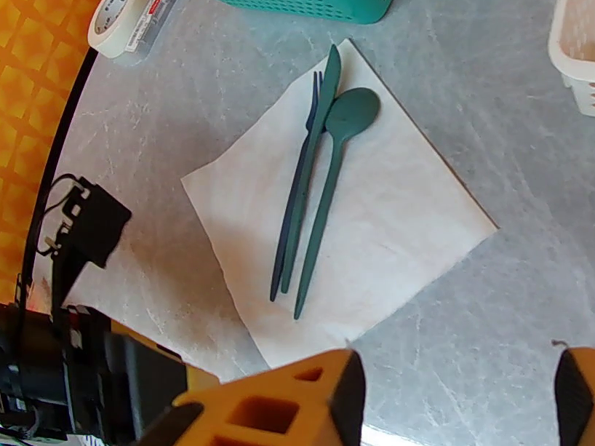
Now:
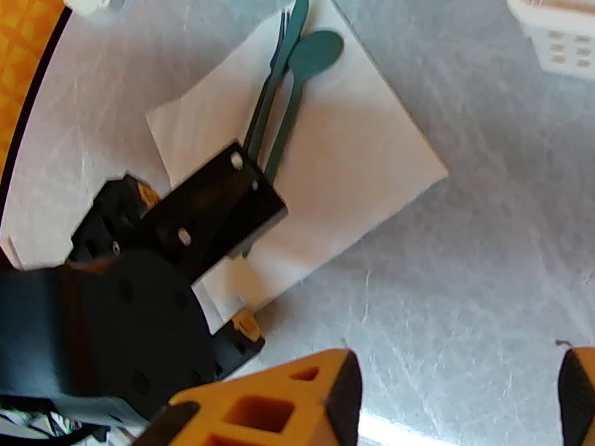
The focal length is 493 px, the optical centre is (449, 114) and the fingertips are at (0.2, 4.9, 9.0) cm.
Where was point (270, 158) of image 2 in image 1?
[314, 223]
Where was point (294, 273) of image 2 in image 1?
[346, 332]
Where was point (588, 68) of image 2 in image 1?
out of view
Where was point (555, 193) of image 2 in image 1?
out of view
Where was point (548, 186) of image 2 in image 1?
[592, 229]
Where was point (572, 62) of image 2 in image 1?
out of view
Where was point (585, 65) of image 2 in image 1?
out of view
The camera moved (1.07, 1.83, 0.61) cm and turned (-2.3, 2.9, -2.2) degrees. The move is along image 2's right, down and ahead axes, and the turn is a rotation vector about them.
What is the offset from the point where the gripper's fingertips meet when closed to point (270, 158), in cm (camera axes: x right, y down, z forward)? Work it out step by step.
Same point in image 1: (314, 223)
Lens distortion: too large to triangulate
Estimated depth: about 32.5 cm
Right of the camera: about -12.5 cm
Down from the camera: about 3.0 cm
Offset = (right, down, depth) - fingertips = (-12.5, 3.0, 32.5) - (0.2, 4.9, 9.0) = (-12.7, -1.9, 23.5) cm
Between the fingers? no
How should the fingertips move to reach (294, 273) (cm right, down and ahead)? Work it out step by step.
Same point in image 1: (346, 332)
Lens distortion: too large to triangulate
Estimated depth: about 29.5 cm
Right of the camera: about -10.1 cm
Down from the camera: about 10.3 cm
Offset = (right, down, depth) - fingertips = (-10.1, 10.3, 29.5) - (0.2, 4.9, 9.0) = (-10.3, 5.4, 20.5) cm
Between the fingers? no
